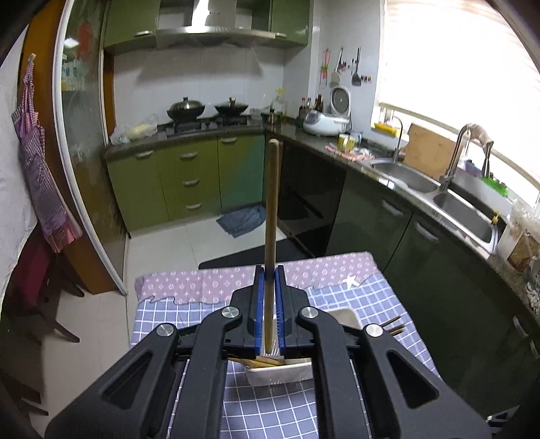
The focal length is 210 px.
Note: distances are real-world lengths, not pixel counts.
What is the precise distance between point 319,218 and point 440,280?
813mm

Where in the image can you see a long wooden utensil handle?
(271,209)

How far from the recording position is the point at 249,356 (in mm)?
67

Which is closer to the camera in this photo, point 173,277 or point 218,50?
point 173,277

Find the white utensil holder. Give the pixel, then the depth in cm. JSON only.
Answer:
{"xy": [280, 373], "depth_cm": 19.2}

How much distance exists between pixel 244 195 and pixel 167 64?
1.469 metres

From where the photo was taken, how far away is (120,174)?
1.218 meters

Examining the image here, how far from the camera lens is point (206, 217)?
183.1 centimetres

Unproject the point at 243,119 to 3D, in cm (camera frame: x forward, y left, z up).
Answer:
(165.2, 21.3, 88.8)

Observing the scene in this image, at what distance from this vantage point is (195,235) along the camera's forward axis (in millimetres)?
1672

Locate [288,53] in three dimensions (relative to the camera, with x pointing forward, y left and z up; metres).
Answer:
(1.656, -0.216, 1.761)

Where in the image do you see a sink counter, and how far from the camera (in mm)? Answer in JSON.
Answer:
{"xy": [438, 199], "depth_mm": 708}

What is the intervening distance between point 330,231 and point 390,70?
4.153 ft

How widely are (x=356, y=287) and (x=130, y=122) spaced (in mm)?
2055

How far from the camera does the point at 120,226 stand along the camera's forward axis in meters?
1.367

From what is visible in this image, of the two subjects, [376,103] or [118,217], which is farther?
[118,217]

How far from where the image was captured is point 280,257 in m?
1.521

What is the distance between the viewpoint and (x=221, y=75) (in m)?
1.599

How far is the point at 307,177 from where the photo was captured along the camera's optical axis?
126.9 cm

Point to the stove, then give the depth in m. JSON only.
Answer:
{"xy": [202, 122], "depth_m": 1.612}

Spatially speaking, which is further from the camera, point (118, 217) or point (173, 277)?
point (118, 217)
